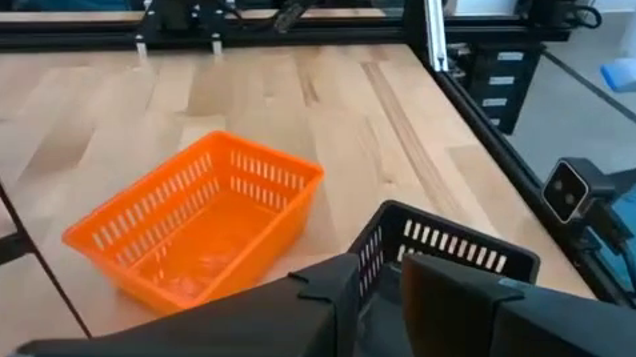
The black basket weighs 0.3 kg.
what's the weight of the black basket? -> The black basket weighs 0.3 kg.
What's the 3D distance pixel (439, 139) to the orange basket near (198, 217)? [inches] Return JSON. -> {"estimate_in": 11.3}
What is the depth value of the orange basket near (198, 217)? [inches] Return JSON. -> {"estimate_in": 15.2}
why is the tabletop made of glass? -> It isn't, it looks like wood.
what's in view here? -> Two plastic baskets, a wooden tabletop with a black frame, gripper fingers, and a small camera-like device on the right.
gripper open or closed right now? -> Open, there's a gap between the fingers.
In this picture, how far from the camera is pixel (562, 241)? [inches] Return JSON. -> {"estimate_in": 14.4}
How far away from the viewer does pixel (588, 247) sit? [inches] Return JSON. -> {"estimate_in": 13.9}
